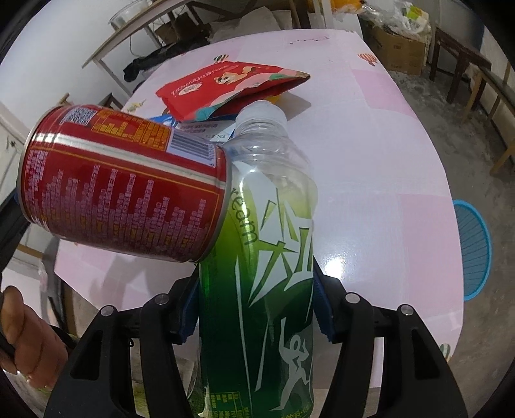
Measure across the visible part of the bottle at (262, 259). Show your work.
True size ≈ 4.8 cm
Edge pixels: (204, 258), (312, 260)
Size in the image = √((312 - 204)² + (260 - 258)²) = 108 px
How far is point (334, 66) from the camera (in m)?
0.21
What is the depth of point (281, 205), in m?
0.09
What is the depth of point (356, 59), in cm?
21.1
